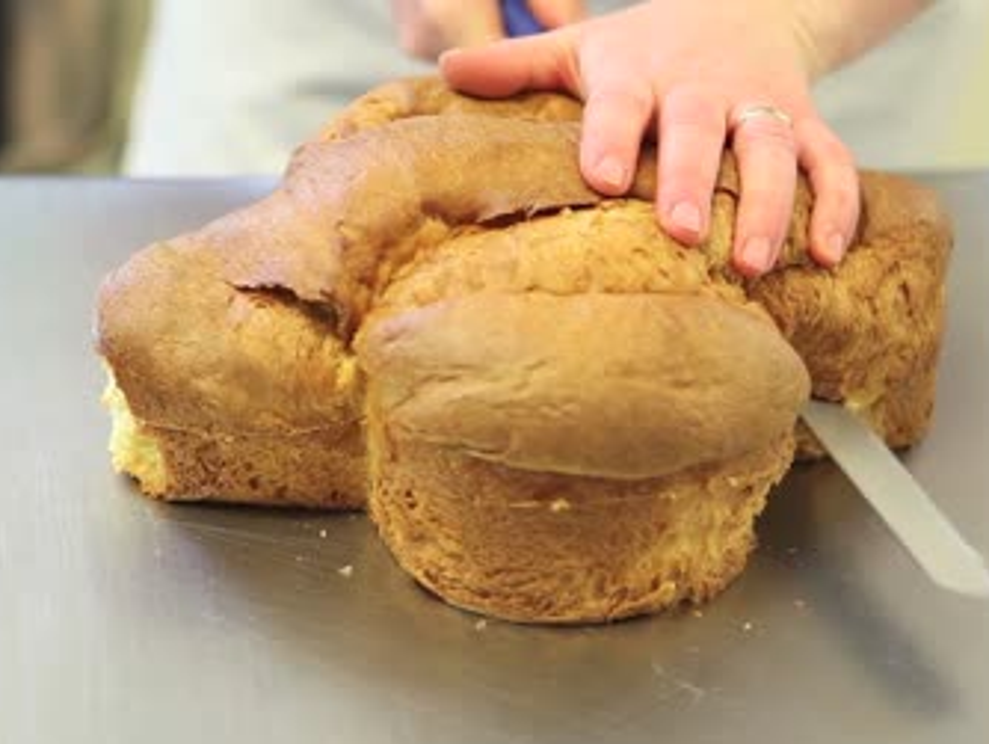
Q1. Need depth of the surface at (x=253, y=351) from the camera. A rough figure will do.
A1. approx. 100 cm

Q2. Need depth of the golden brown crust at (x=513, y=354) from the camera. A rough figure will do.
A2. approx. 95 cm

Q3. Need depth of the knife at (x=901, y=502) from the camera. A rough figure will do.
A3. approx. 102 cm

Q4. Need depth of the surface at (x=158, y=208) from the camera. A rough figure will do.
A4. approx. 130 cm

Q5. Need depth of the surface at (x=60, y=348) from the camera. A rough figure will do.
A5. approx. 115 cm

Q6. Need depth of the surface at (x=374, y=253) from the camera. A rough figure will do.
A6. approx. 101 cm

